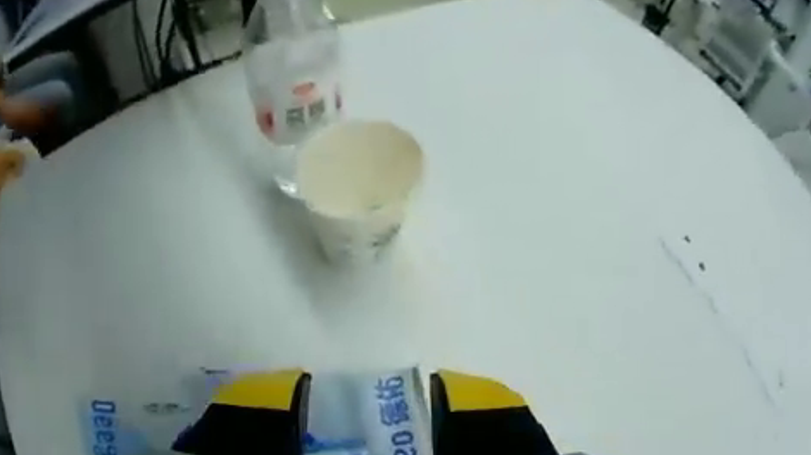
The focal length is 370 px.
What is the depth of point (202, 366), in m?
0.20
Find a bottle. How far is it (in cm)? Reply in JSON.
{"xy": [292, 37], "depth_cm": 17.7}
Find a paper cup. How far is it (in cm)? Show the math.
Position in the image: (361, 168)
Edges: (299, 191), (413, 191)
Size in pixels = 413 - 299 = 114 px
Physical size ≈ 5.8 cm
Depth = focal length × physical size / size in pixels = 370 × 5.8 / 114 = 18.8 cm
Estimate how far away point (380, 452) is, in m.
0.16
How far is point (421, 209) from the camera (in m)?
0.28
